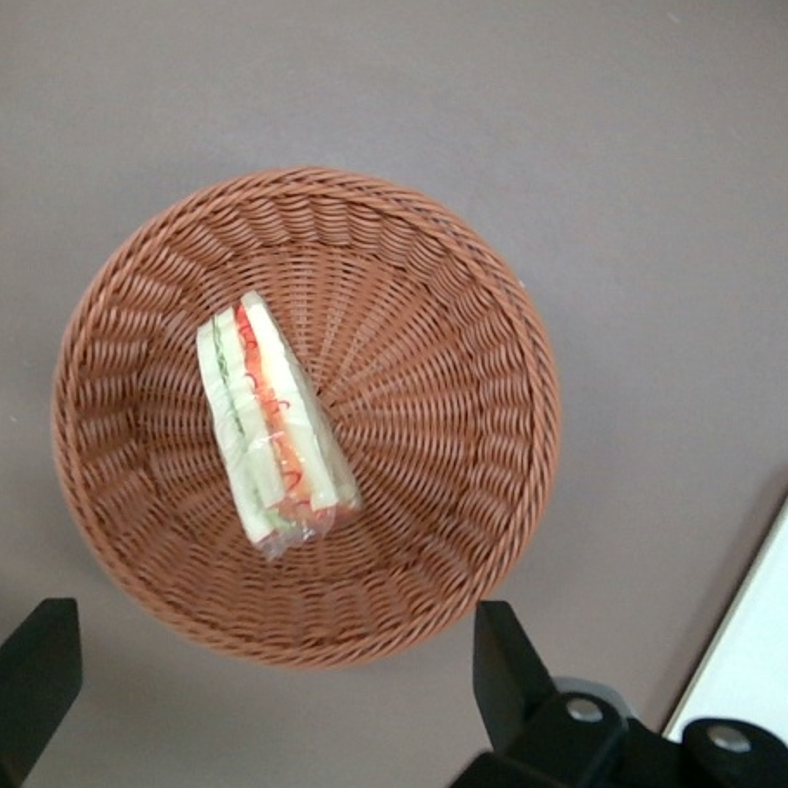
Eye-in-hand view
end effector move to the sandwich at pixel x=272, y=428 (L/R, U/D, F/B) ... Left: 1.7 cm; up: 0.6 cm; forward: 17.9 cm.
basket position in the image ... x=466, y=492
